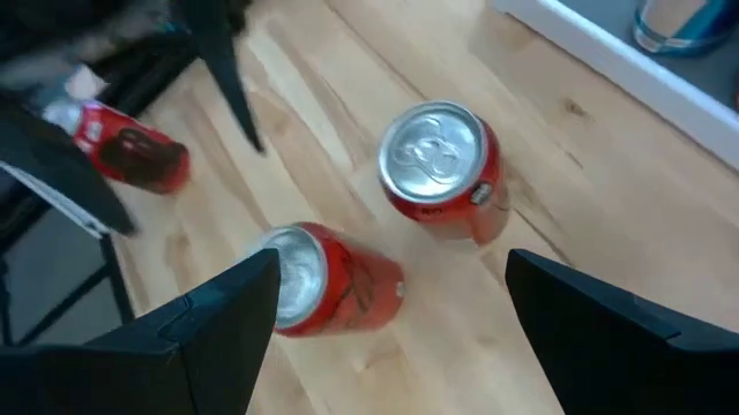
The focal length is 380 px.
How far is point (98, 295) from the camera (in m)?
0.43
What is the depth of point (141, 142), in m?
0.36
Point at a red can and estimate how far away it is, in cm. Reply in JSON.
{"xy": [442, 179], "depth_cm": 18.1}
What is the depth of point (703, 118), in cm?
22.5
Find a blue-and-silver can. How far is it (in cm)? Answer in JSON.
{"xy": [681, 27], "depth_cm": 20.6}
